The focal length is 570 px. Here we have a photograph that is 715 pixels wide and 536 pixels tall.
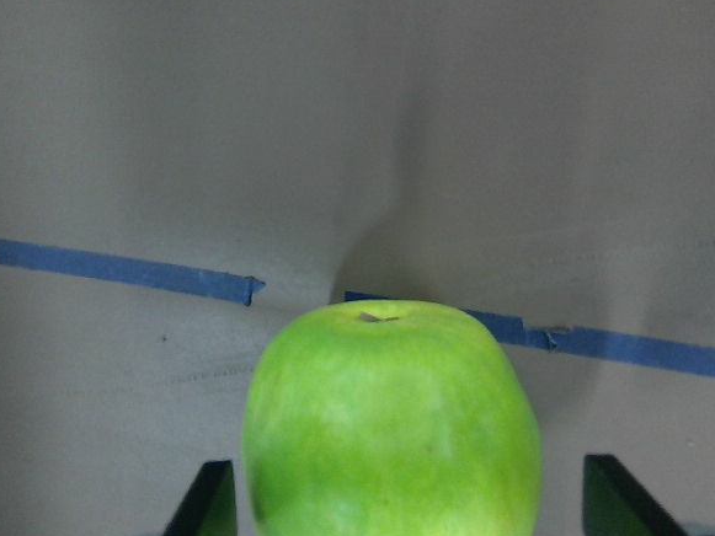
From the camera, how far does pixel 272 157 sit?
183mm

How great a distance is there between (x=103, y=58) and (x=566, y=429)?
0.195m

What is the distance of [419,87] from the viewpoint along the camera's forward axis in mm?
170

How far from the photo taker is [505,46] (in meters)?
0.163

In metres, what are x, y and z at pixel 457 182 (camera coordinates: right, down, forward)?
(0.031, -0.026, 0.176)

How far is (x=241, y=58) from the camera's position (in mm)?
176

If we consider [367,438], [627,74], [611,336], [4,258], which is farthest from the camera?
[4,258]

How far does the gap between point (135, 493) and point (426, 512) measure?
15.7 cm

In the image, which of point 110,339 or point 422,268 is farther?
point 110,339

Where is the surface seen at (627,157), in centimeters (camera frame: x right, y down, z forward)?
(7.8, -3.2, 16.5)

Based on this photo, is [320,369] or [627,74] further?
[627,74]

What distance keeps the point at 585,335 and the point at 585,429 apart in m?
0.034

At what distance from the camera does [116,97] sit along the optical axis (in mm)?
187

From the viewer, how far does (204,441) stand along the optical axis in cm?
22.0

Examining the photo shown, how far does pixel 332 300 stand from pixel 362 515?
82 mm

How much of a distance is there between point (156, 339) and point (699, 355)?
18.3 cm

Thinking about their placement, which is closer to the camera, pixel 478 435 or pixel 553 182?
pixel 478 435

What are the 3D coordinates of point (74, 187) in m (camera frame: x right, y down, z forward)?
(-0.098, -0.028, 0.199)

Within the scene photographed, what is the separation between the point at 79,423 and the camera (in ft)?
0.748

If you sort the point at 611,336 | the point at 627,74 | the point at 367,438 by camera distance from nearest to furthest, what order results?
the point at 367,438, the point at 627,74, the point at 611,336

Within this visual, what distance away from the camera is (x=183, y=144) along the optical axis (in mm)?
188

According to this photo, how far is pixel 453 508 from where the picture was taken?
123 mm

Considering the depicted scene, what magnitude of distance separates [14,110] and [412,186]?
0.452ft
